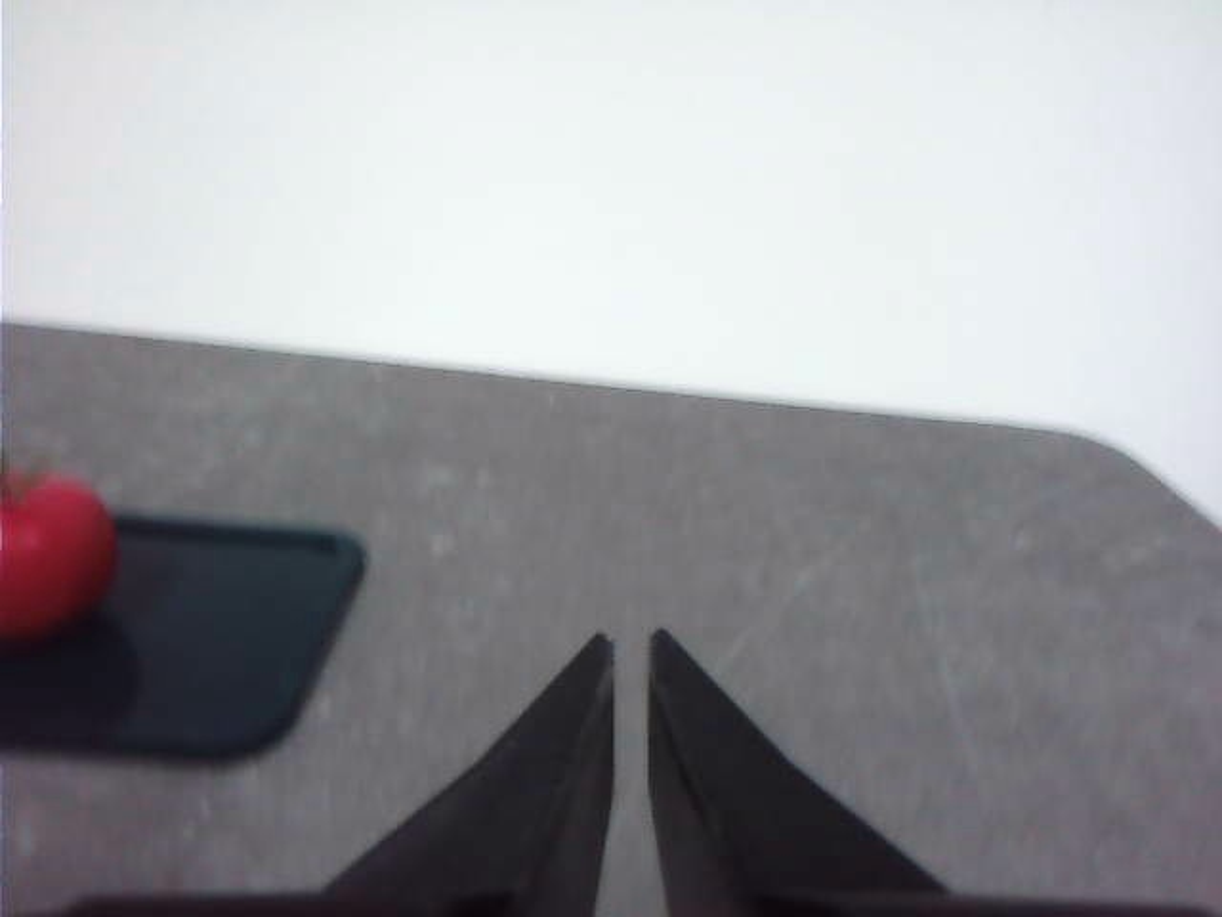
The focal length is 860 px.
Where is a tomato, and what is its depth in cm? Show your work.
Pixel: (48, 554)
Edge pixels: (58, 476), (58, 623)
Span in the image = 623 - 476 = 147 px
Actual span: about 6.1 cm
Depth = focal length * actual span / span in the image = 860 * 6.1 / 147 = 35.7 cm
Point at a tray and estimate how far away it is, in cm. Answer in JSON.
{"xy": [212, 633], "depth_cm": 39.2}
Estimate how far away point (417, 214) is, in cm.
68.6
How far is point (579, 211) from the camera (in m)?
0.689
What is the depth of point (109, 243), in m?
0.690
